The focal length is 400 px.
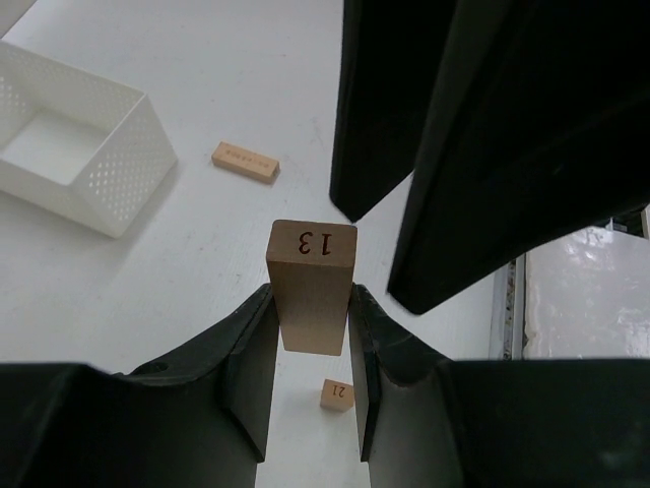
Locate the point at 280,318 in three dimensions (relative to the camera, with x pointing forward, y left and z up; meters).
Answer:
(0.106, 0.013, -0.018)

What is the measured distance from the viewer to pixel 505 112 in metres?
0.064

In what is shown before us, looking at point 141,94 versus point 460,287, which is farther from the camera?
point 141,94

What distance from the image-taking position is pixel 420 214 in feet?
0.257

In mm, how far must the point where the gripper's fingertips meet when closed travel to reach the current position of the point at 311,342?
21

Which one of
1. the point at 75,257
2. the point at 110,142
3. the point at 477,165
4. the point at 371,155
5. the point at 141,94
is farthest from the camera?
the point at 75,257

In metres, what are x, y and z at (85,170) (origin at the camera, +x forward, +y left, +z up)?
(0.339, 0.209, 0.068)

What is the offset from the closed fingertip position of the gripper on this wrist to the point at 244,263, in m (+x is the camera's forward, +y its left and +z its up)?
(0.263, 0.081, 0.002)

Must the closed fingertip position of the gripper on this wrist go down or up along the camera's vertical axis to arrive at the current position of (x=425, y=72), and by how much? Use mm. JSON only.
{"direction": "up", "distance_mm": 65}

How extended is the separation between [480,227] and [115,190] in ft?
1.273

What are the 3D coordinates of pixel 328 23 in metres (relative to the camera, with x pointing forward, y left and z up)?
(0.584, -0.001, 0.334)

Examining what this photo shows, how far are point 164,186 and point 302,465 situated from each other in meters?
0.323

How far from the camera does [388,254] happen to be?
422 millimetres

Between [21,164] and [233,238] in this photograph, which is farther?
[21,164]

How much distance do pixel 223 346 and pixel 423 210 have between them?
0.052m

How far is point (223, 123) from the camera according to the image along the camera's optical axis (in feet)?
1.614

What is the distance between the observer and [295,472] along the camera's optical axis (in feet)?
1.086

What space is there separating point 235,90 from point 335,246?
47.2 centimetres

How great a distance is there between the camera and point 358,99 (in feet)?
0.352

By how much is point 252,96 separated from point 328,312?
45.2 centimetres

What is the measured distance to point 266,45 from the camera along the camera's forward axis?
55.8cm

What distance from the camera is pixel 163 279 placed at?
40.2 cm

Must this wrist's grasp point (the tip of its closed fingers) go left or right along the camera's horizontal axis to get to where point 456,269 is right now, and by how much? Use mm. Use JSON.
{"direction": "right", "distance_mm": 33}

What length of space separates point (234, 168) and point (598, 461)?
1.506 ft

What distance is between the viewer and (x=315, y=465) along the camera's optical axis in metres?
0.335

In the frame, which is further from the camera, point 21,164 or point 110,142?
point 21,164

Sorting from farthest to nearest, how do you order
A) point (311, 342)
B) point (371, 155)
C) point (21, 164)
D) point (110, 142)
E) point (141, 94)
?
point (21, 164) → point (141, 94) → point (110, 142) → point (311, 342) → point (371, 155)
